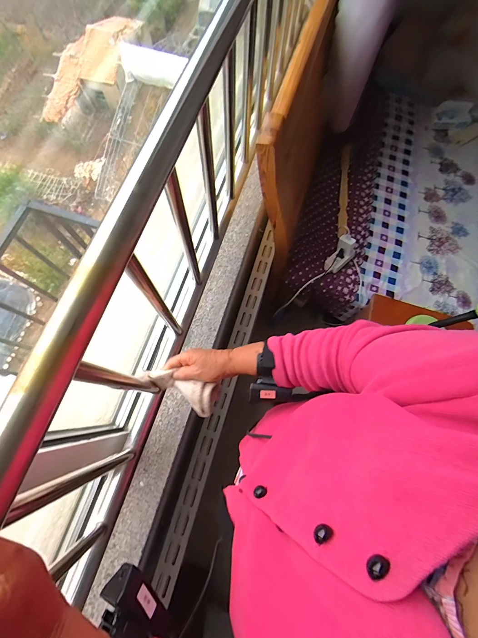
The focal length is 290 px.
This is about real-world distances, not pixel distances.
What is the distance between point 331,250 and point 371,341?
0.82 m

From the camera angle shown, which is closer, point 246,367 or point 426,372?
point 426,372

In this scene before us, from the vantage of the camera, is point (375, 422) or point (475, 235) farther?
point (475, 235)

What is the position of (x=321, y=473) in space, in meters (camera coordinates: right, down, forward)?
(0.070, 0.132, 0.248)

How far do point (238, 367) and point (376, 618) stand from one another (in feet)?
1.16

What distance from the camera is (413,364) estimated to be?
269mm

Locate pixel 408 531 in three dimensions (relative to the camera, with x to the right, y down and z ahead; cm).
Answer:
(10.0, 12.5, 17.0)

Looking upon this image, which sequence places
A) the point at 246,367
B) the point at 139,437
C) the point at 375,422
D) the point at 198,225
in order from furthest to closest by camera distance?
the point at 198,225 > the point at 139,437 > the point at 246,367 > the point at 375,422

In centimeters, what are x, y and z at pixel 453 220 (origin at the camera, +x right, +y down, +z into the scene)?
(87.5, -40.1, 118.1)

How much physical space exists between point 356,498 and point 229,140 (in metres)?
0.61

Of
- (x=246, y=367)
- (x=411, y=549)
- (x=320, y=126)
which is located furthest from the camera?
(x=320, y=126)

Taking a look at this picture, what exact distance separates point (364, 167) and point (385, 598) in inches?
57.00

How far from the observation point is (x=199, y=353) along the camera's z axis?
0.52 m

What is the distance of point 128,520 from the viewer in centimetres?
62.3

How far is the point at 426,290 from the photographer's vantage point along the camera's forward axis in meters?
1.09

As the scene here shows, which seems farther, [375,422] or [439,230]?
[439,230]

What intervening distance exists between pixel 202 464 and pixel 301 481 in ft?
2.22

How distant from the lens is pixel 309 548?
212 mm

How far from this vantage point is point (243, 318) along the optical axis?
3.283ft

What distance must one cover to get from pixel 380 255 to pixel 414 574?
1.14 m

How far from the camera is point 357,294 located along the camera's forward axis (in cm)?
106.1

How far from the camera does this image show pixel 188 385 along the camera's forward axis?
52.4 centimetres

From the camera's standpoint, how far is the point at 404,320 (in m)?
1.01
